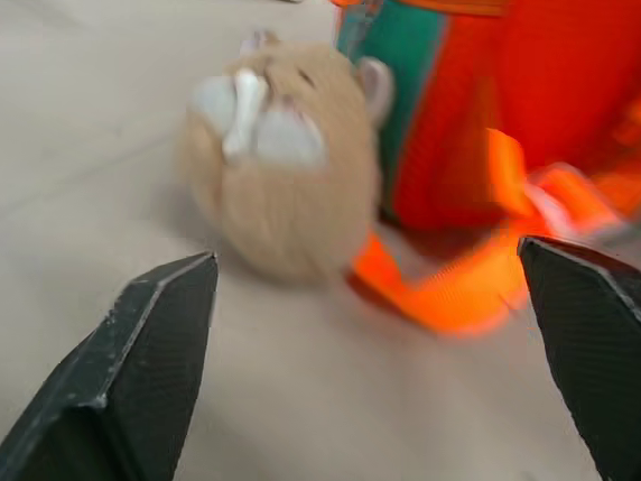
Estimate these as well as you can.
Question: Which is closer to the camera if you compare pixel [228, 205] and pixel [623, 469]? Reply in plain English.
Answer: The closer one is pixel [623, 469].

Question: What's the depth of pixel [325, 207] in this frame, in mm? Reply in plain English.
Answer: It's 143 mm away.

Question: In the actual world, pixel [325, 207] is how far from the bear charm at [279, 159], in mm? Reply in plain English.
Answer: About 21 mm apart.

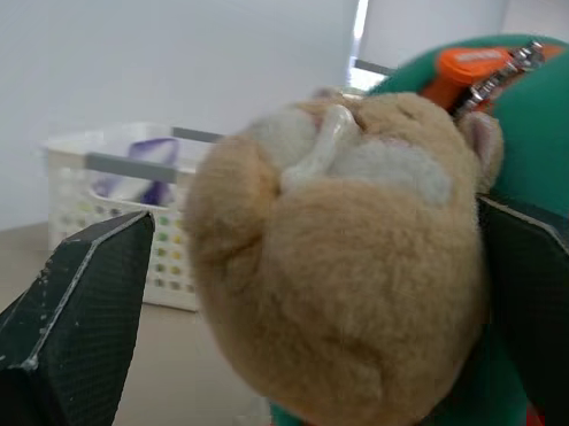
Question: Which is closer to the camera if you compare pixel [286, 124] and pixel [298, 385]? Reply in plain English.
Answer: The closer one is pixel [298, 385].

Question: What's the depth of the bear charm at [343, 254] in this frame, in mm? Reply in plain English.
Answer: It's 76 mm away.

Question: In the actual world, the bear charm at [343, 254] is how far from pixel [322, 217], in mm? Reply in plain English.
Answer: About 7 mm apart.

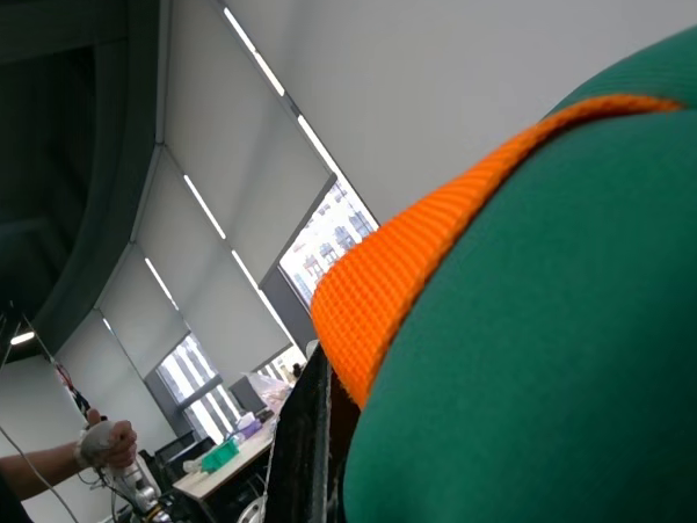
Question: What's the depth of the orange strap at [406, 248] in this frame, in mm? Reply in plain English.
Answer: It's 70 mm away.

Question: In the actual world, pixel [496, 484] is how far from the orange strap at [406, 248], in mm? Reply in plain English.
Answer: About 35 mm apart.

